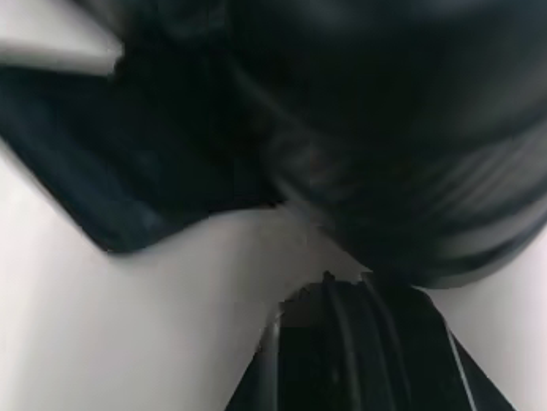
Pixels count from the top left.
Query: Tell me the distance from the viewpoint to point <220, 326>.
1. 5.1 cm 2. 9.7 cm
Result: 2
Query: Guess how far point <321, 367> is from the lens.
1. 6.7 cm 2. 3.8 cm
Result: 1
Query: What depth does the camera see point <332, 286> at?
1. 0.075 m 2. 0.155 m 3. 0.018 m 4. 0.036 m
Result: 1
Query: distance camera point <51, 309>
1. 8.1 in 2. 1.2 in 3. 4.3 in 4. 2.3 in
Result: 3
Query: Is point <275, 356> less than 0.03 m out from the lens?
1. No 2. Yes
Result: 1
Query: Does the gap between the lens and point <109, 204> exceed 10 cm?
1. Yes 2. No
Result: 2
